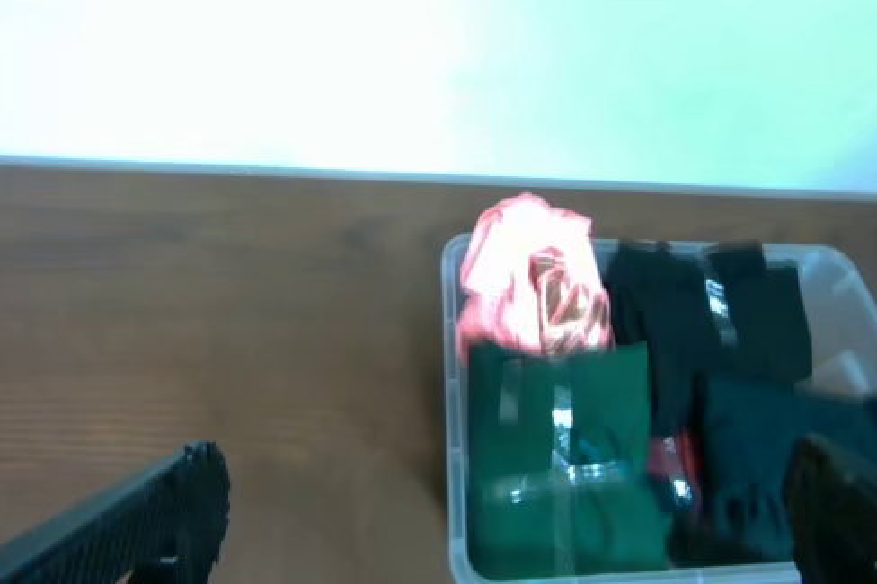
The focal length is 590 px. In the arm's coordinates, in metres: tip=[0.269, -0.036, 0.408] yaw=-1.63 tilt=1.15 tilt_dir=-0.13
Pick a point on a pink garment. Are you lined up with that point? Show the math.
Pink garment: at (531, 277)
Spot straight below the gripper: below the image
Gap right in the image ≈ 0.072 m
Gap up in the image ≈ 0.247 m
Image right, in the arm's axes = (cos(yaw), sin(yaw)) = (cos(-1.63), sin(-1.63)) = (-0.059, -0.998)
Image up, in the arm's axes = (-sin(yaw), cos(yaw)) = (0.998, -0.059)
Move = gap right * image right + gap up * image up = 0.072 * (-0.059, -0.998) + 0.247 * (0.998, -0.059) = (0.242, -0.086) m
Goal = tip + move = (0.269, -0.036) + (0.242, -0.086) = (0.511, -0.122) m
Length of the move = sqrt(0.242^2 + (-0.086)^2) = 0.257 m
Lined up (within 0.02 m)? 0.257 >= 0.02, so no
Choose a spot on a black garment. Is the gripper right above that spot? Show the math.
Black garment: at (655, 279)
Spot straight below the gripper: below the image
Gap right in the image ≈ 0.180 m
Gap up in the image ≈ 0.265 m
Image right, in the arm's axes = (cos(yaw), sin(yaw)) = (cos(-1.63), sin(-1.63)) = (-0.059, -0.998)
Image up, in the arm's axes = (-sin(yaw), cos(yaw)) = (0.998, -0.059)
Move = gap right * image right + gap up * image up = 0.180 * (-0.059, -0.998) + 0.265 * (0.998, -0.059) = (0.254, -0.195) m
Goal = tip + move = (0.269, -0.036) + (0.254, -0.195) = (0.523, -0.231) m
Length of the move = sqrt(0.254^2 + (-0.195)^2) = 0.320 m
Lined up (within 0.02 m)? 0.320 >= 0.02, so no
